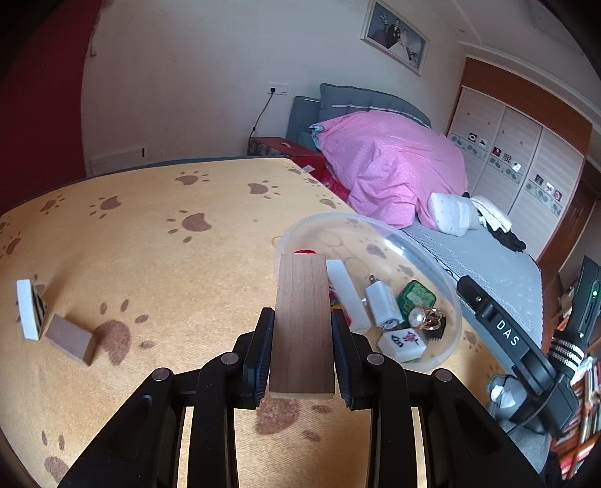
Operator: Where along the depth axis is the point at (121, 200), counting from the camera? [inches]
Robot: 10.7 in
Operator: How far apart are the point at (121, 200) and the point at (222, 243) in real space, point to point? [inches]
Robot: 7.9 in
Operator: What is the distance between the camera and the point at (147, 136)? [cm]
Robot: 110.1 cm
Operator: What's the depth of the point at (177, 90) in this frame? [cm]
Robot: 102.5 cm
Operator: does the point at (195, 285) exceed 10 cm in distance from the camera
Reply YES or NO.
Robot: YES
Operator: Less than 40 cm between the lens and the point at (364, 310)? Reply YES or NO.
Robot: YES
